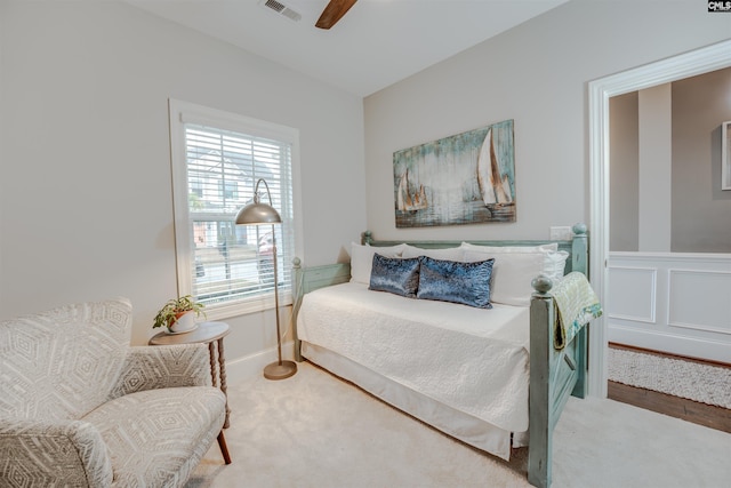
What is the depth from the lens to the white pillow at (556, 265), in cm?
191.9
